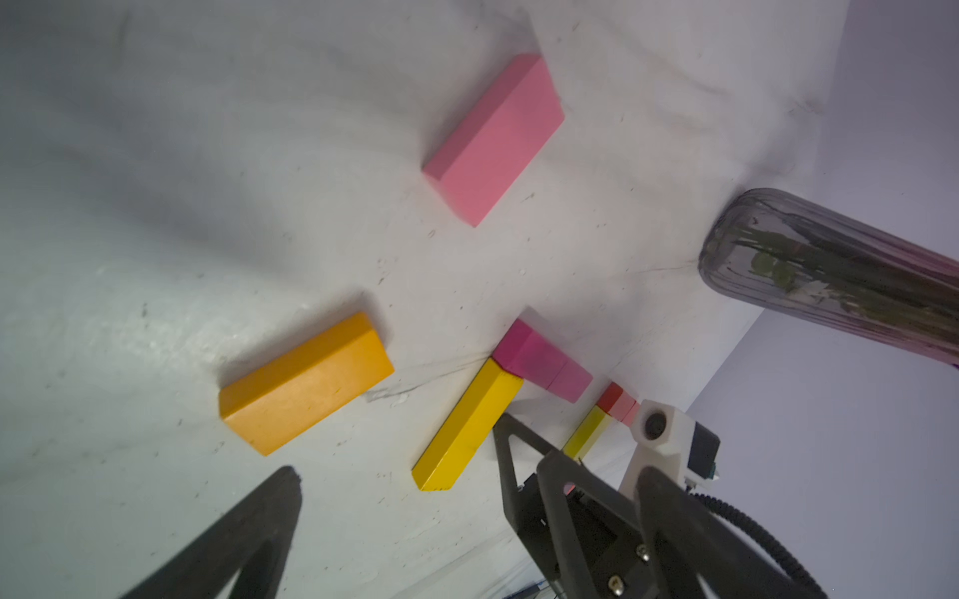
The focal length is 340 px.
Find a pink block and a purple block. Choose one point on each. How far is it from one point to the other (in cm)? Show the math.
Pink block: at (507, 128), depth ≈ 13.0 cm
Purple block: at (527, 356), depth ≈ 21.2 cm
Gap in the image plane ≈ 9.9 cm
Depth gap = 21.2 - 13.0 = 8.2 cm
Total distance = sqrt(gap in the image plane^2 + depth gap^2) = sqrt(9.9^2 + 8.2^2) = 12.9 cm
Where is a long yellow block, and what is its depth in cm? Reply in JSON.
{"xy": [597, 421], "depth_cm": 35.2}
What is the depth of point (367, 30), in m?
0.104
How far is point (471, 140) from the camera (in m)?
0.125
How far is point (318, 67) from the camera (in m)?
0.101
